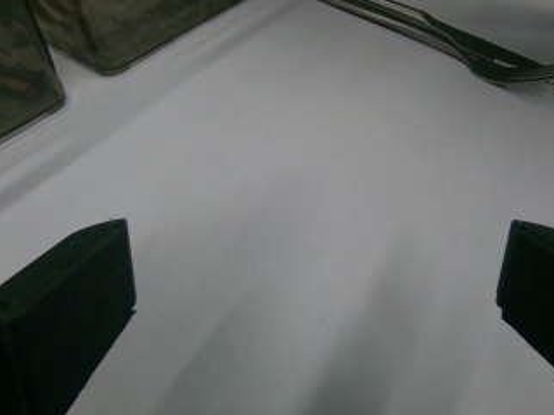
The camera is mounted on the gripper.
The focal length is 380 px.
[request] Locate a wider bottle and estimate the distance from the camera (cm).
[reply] I don't see any wider bottle in this image.
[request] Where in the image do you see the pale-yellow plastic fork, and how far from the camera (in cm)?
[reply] I can't find the pale-yellow plastic fork in this picture.
[request] Give a pixel on the fork, and its distance along the optical axis in cm.
[reply] <521, 70>, 22.4 centimetres
